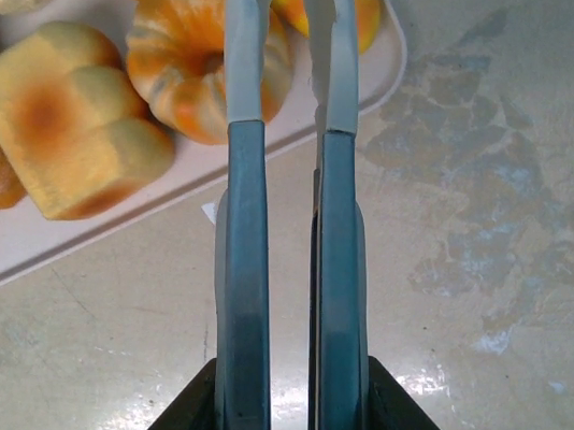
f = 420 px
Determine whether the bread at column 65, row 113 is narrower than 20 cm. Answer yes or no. Yes.
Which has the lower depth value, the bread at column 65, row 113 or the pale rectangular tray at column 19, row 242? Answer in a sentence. Comparing the bread at column 65, row 113 with the pale rectangular tray at column 19, row 242, the nearer to the camera is the bread.
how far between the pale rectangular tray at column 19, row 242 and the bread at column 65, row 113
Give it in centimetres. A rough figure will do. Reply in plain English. Straight-line distance, the pale rectangular tray at column 19, row 242 to the bread at column 65, row 113: 11 cm.
